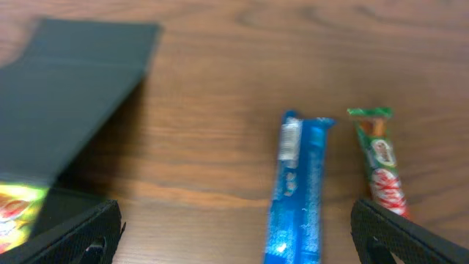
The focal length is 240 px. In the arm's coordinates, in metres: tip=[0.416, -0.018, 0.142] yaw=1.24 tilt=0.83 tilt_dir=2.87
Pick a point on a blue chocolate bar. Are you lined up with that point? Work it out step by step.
Blue chocolate bar: at (294, 229)
Where the gripper would land if it went straight down: (243, 225)
Gap right in the picture ~ 0.047 m
Gap up in the picture ~ -0.003 m
Picture right, in the arm's axes = (cos(yaw), sin(yaw)) = (cos(1.24), sin(1.24)) = (0.325, 0.946)
Picture up, in the arm's axes = (-sin(yaw), cos(yaw)) = (-0.946, 0.325)
Move = gap right * picture right + gap up * picture up = 0.047 * (0.325, 0.946) + (-0.003) * (-0.946, 0.325) = (0.018, 0.043) m
New position = tip + move = (0.416, -0.018) + (0.018, 0.043) = (0.434, 0.025) m
Length of the move = sqrt(0.018**2 + 0.043**2) = 0.047 m
Lined up (within 0.02 m)? 0.047 >= 0.02, so no
